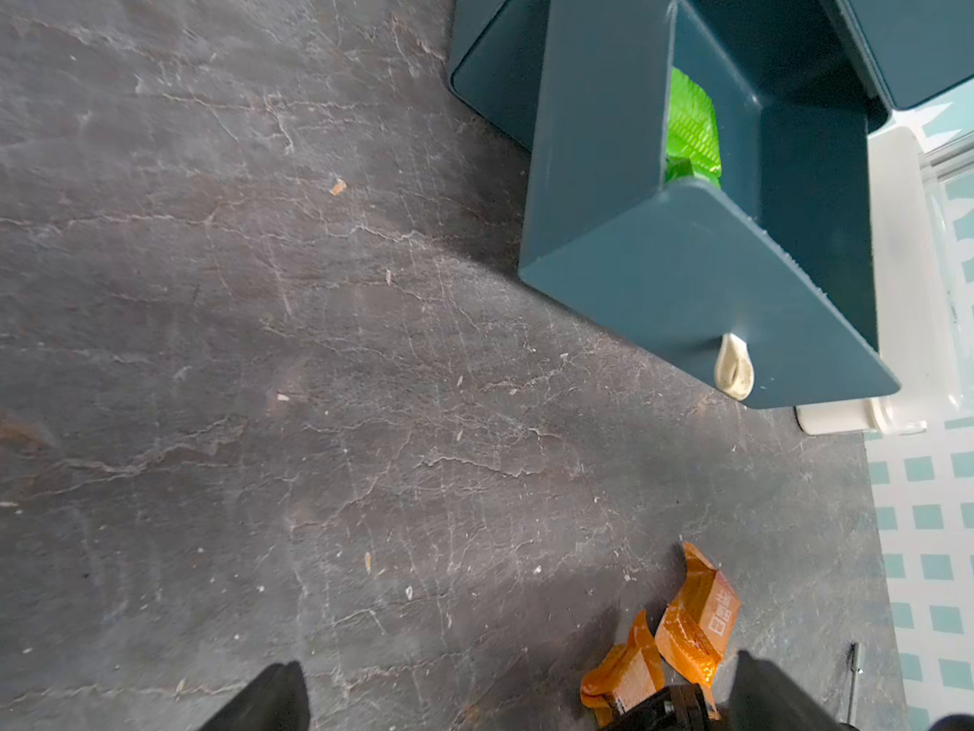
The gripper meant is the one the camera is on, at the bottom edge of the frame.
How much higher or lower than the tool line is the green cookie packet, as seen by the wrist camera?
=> up by 92mm
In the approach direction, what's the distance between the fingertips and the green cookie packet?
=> ~191mm
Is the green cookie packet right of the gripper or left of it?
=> right
